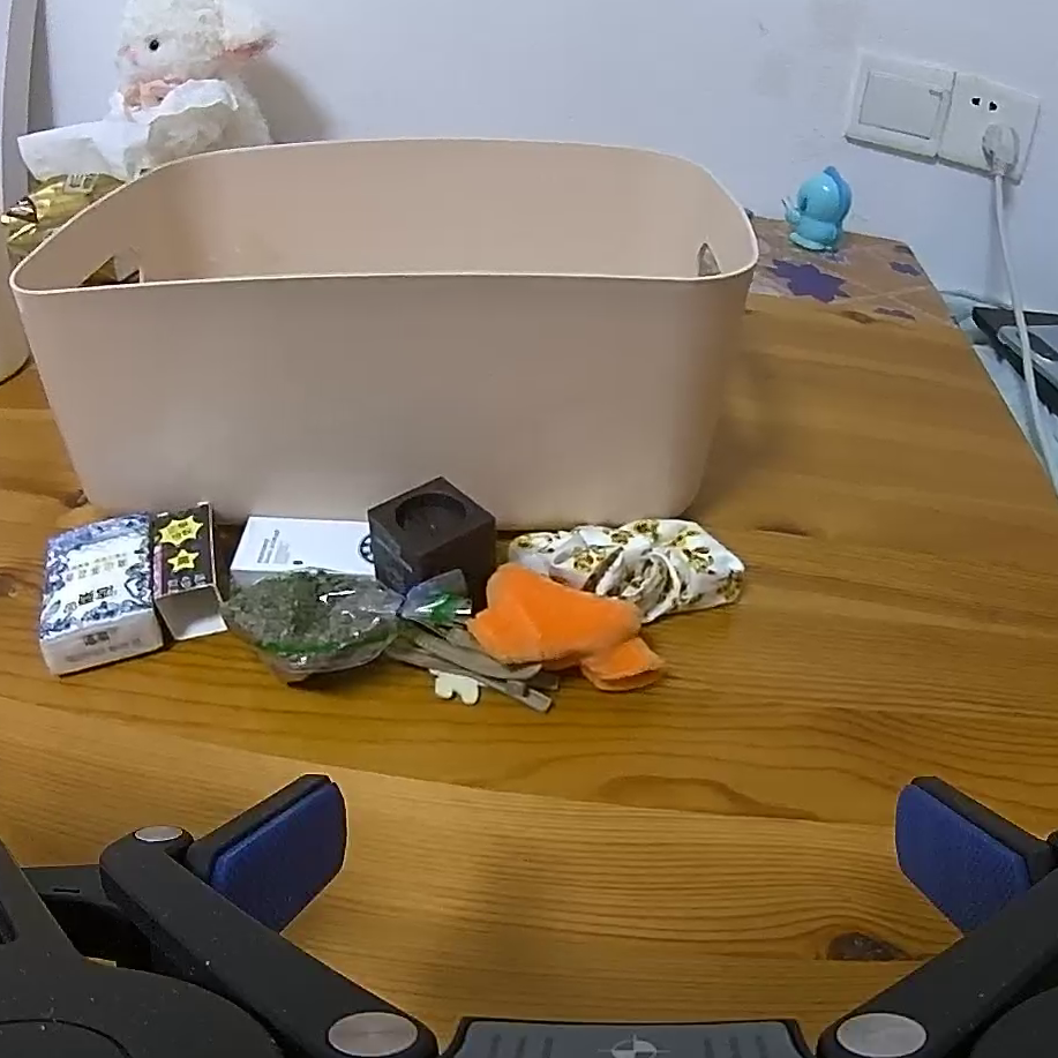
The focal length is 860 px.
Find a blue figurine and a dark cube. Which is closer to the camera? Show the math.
Blue figurine: pixel (820, 209), depth ≈ 63.4 cm
Dark cube: pixel (429, 532), depth ≈ 28.4 cm
Depths: 28.4 < 63.4
Closer to the camera: dark cube
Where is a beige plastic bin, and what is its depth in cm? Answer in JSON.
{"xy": [339, 324], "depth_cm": 26.1}
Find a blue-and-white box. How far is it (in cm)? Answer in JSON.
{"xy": [96, 569], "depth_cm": 27.2}
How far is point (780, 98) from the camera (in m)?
0.644
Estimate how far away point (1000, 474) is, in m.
0.424
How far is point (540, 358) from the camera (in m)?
0.279
